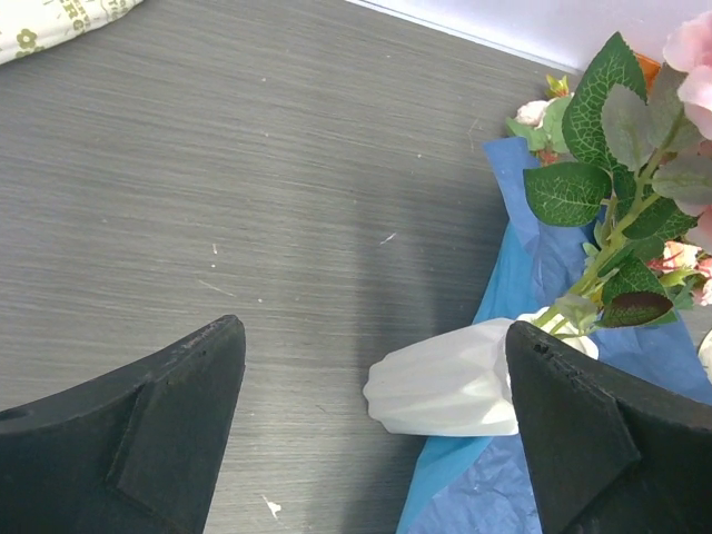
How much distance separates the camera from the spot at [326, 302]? Roughly 498 mm from the viewpoint.
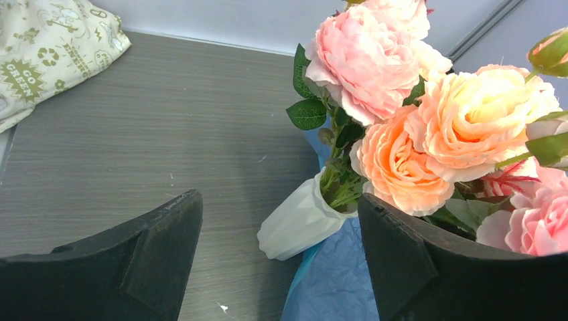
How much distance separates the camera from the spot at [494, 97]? Roughly 152 mm from the viewpoint.
